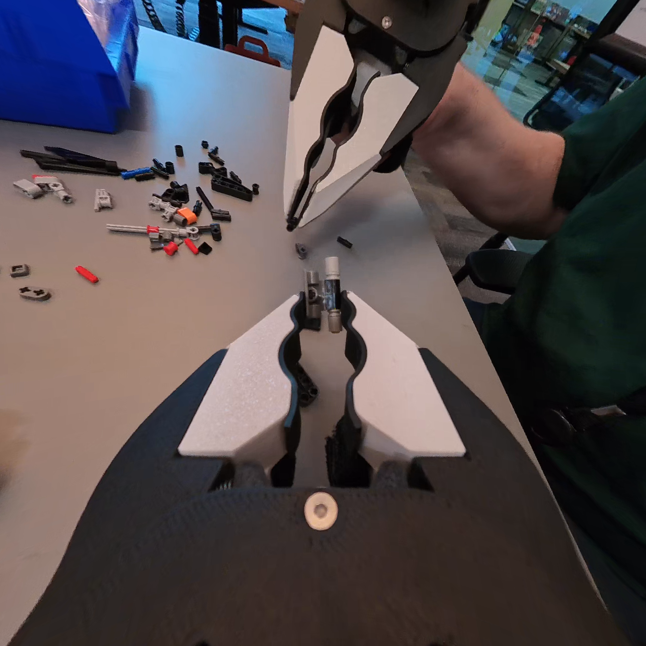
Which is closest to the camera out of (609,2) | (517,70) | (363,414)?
(363,414)

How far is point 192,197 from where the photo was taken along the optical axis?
0.822ft

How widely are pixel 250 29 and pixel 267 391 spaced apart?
151.49 inches

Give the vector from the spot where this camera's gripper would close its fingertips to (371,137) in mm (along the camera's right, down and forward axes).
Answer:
(29, -94, 8)

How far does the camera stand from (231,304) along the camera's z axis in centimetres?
20.3

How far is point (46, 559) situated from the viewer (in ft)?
0.379

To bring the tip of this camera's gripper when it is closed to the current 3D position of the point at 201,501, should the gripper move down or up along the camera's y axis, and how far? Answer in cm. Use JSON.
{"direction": "down", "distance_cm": 4.9}

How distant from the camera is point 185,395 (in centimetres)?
7.7

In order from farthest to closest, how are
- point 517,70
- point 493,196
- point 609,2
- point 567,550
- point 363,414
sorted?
1. point 517,70
2. point 609,2
3. point 493,196
4. point 363,414
5. point 567,550

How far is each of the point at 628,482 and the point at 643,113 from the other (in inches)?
12.73

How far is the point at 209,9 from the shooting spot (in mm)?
1102

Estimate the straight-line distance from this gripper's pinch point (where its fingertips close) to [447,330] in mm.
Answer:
153

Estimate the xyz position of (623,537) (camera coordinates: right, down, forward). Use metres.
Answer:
(0.232, 0.166, 0.210)

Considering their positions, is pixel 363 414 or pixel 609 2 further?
pixel 609 2

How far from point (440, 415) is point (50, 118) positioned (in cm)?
38.3

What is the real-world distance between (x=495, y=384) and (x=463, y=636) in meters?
0.233

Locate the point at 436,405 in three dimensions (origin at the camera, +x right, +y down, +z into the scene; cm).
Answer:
(3.1, 2.2, 7.4)

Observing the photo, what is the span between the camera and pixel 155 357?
169 millimetres

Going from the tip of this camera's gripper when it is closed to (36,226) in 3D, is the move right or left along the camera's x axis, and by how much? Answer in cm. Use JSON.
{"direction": "left", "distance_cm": 20.4}

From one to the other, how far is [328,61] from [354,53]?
28mm

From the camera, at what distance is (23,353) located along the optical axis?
0.152m

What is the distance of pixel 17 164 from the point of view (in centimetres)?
21.7

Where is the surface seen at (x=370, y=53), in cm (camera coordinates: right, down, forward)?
(2.9, -16.4, 16.5)

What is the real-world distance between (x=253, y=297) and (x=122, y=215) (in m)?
0.127

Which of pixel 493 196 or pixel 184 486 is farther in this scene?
pixel 493 196

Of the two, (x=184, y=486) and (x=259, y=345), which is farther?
(x=259, y=345)

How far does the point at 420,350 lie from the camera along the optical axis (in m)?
0.093
